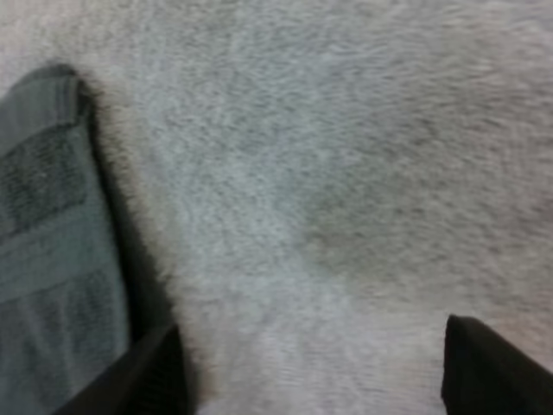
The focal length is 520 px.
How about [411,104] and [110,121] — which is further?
[110,121]

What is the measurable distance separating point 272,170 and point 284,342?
0.057 m

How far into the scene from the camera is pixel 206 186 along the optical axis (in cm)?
17.4

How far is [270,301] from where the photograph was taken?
0.172m

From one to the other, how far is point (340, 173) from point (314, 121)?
0.016 metres

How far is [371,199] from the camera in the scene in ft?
0.471

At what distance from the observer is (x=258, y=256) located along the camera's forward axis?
0.169m

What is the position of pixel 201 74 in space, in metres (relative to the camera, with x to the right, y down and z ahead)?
(-0.025, -0.044, 0.165)

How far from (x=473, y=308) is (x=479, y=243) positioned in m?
0.018

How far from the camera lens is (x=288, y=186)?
15.7 centimetres

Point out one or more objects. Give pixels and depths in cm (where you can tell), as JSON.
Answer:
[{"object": "white mat", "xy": [346, 173], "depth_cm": 14.6}, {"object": "folded towel", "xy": [52, 260]}]

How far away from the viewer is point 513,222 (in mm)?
126

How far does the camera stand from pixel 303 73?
14.6cm

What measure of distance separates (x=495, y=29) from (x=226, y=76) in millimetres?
77

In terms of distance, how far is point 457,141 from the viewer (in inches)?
5.05

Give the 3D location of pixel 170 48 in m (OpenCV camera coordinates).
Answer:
(-0.036, -0.053, 0.169)

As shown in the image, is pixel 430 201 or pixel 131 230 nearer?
pixel 430 201
